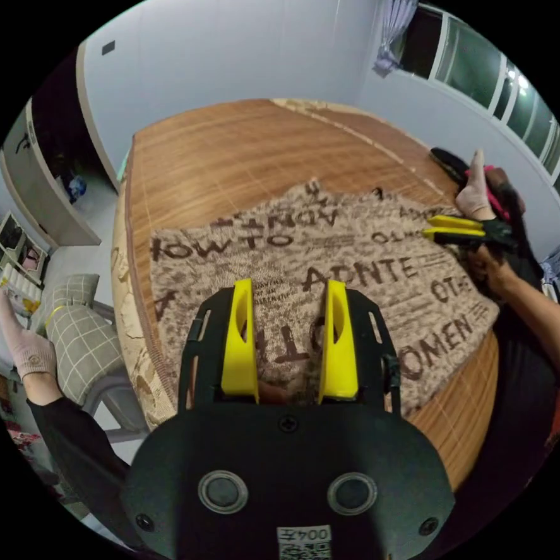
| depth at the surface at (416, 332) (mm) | 204 |
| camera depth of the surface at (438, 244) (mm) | 307 |
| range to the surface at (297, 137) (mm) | 548 |
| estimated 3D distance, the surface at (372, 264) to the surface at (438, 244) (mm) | 231 |
